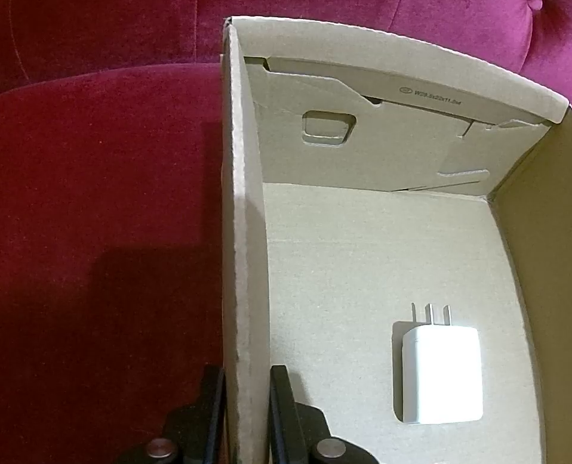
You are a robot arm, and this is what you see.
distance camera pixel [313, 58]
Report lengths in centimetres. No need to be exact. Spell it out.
Sixteen centimetres
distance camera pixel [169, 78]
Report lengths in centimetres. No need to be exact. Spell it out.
Thirty centimetres
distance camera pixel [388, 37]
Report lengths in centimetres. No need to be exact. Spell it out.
Fifteen centimetres
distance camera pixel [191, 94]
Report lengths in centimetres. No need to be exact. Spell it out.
Twenty-nine centimetres
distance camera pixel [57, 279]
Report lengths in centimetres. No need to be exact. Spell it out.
Eighteen centimetres
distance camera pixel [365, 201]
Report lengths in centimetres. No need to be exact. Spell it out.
Twenty-four centimetres
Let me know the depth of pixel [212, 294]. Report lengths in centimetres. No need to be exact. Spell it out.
Nineteen centimetres
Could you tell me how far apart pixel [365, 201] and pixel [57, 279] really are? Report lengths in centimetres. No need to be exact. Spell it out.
Twenty centimetres
